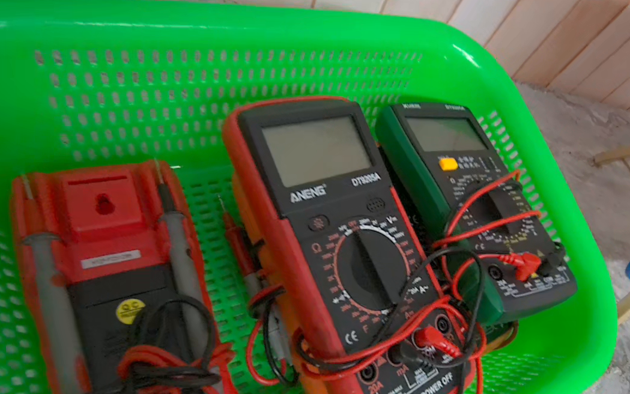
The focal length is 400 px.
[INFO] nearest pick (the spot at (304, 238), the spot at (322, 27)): spot at (304, 238)
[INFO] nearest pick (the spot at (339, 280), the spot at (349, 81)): spot at (339, 280)
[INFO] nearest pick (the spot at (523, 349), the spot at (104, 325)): spot at (104, 325)
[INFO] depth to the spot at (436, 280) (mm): 226
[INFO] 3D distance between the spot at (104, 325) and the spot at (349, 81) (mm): 208
